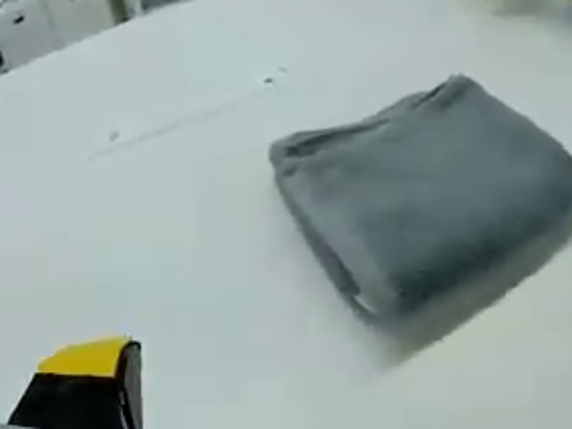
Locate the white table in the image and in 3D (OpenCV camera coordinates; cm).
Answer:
(168, 208), at (-10.4, -0.3, 36.5)

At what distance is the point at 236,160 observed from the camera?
398mm

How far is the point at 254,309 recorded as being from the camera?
0.273m

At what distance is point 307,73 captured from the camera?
51.1 centimetres

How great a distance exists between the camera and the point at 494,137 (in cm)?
27.9

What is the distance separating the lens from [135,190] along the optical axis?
394 mm

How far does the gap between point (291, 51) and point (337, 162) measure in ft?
1.094

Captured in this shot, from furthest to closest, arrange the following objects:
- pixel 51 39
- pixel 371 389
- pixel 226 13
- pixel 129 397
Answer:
pixel 51 39 > pixel 226 13 > pixel 371 389 > pixel 129 397

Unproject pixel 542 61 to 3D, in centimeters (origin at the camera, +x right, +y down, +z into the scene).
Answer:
(31.6, -19.0, 44.0)

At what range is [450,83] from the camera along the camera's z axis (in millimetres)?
329

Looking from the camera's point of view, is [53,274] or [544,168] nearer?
[544,168]

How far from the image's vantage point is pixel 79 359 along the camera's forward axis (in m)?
0.104

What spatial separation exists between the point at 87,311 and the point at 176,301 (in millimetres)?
78

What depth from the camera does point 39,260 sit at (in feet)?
1.141

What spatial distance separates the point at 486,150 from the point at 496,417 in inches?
7.20

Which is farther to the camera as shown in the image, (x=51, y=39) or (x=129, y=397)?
(x=51, y=39)

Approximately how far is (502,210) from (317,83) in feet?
1.003

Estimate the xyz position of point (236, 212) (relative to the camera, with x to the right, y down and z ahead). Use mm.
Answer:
(-40, -1, 343)

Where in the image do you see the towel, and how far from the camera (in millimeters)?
(430,192), 259 millimeters
